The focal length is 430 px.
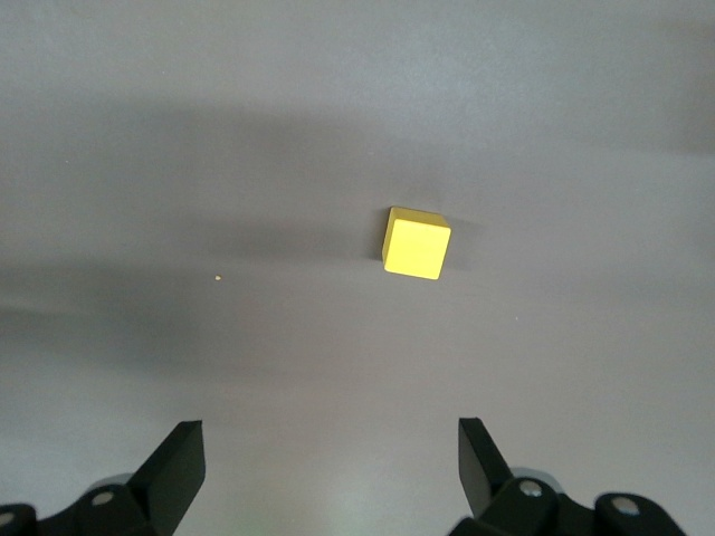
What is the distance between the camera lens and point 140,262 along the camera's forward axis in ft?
1.415

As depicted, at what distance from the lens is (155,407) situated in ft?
1.629

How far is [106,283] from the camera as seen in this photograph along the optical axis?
1.443 ft

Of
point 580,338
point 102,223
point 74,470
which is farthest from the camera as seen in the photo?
point 74,470

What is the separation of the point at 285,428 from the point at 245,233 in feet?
0.780

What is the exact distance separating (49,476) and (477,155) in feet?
2.074

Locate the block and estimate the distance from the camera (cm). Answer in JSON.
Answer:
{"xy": [417, 243], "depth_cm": 37.1}

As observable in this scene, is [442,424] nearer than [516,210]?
No

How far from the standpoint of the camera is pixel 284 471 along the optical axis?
20.88 inches

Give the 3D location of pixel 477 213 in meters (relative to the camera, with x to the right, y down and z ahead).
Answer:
(0.111, -0.053, 0.409)

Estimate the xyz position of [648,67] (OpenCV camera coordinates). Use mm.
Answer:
(243, -171, 361)

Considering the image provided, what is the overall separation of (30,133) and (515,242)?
46.0 cm

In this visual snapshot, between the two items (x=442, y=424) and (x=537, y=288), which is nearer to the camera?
(x=537, y=288)

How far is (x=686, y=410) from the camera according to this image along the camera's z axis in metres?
0.489

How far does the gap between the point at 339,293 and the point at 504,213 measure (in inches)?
7.03

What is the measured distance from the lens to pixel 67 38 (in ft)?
1.175

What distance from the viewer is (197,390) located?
19.18 inches

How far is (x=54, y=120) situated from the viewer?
1.255 ft
